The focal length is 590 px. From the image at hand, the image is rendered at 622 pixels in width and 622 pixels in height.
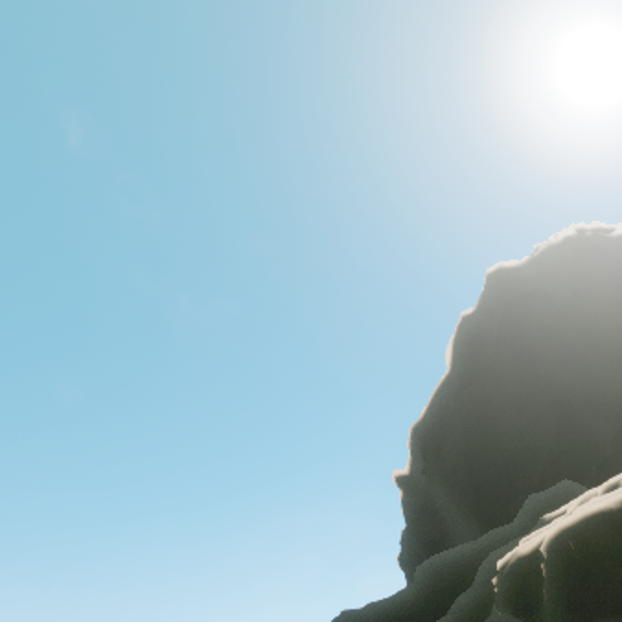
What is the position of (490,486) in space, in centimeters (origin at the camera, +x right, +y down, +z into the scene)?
(1164, 1146, 3597)

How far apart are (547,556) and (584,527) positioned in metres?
0.77

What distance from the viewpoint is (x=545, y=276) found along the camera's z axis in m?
41.7

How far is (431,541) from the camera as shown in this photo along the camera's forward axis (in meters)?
47.8

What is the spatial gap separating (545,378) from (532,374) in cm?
83

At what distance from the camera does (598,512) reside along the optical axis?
883cm

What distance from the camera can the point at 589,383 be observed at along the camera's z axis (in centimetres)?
3530

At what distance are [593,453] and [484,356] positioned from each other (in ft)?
34.5

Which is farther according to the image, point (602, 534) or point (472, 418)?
point (472, 418)

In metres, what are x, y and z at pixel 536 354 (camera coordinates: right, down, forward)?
(14.64, 2.96, 36.93)

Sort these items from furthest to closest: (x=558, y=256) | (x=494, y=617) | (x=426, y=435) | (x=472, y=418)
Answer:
1. (x=426, y=435)
2. (x=558, y=256)
3. (x=472, y=418)
4. (x=494, y=617)

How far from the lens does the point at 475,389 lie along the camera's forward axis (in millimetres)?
39317

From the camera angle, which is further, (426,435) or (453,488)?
(426,435)

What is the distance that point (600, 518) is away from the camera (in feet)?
28.8

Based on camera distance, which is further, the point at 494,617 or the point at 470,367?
the point at 470,367

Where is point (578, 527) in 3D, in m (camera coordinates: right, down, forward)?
(4.35, 3.52, 8.82)

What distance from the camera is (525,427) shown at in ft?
122

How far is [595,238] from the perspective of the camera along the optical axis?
4057 centimetres

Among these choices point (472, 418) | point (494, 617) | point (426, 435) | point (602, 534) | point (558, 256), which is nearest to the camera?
point (602, 534)

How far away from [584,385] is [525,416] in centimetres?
421

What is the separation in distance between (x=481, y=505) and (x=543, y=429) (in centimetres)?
639

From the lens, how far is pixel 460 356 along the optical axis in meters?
43.9

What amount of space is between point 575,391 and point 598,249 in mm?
9961
